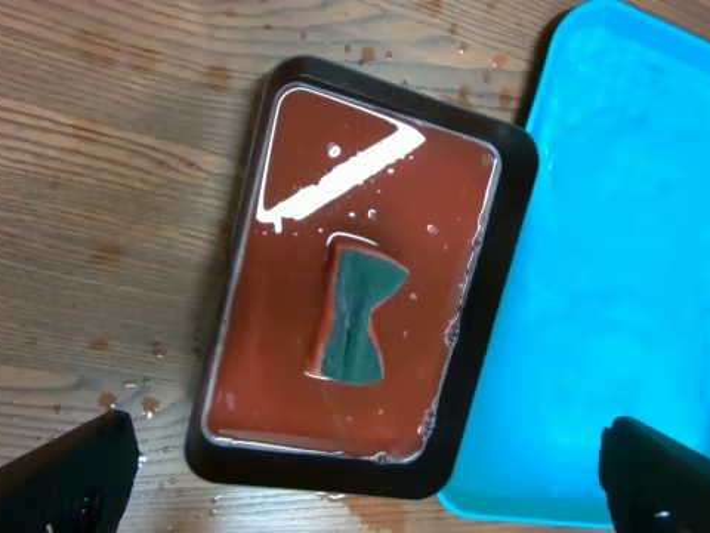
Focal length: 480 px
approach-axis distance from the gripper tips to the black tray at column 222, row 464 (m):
0.166
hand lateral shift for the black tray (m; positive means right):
-0.102
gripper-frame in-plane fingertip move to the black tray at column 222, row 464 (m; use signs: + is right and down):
(-0.102, 0.195)
